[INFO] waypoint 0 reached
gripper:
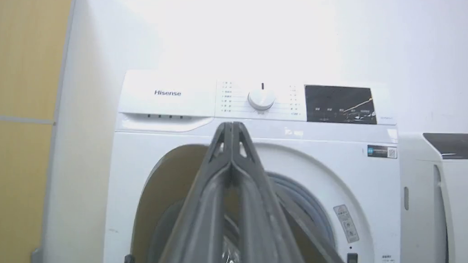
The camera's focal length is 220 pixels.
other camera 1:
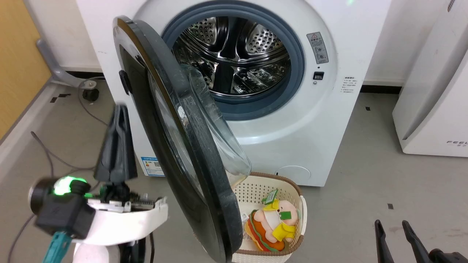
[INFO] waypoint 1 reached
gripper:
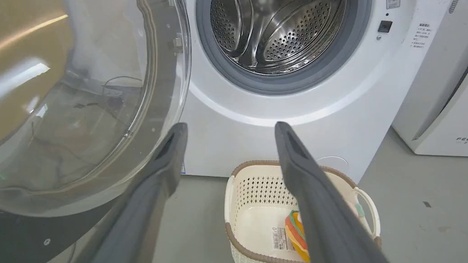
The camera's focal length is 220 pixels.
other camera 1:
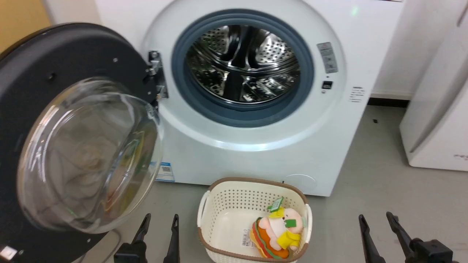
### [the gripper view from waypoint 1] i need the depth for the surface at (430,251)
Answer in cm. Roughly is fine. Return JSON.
{"answer_cm": 55}

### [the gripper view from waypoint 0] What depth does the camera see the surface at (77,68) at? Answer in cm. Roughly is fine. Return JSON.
{"answer_cm": 95}

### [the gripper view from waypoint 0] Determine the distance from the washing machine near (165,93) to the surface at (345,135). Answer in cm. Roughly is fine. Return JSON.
{"answer_cm": 40}

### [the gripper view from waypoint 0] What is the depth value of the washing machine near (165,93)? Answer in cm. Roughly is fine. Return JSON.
{"answer_cm": 49}

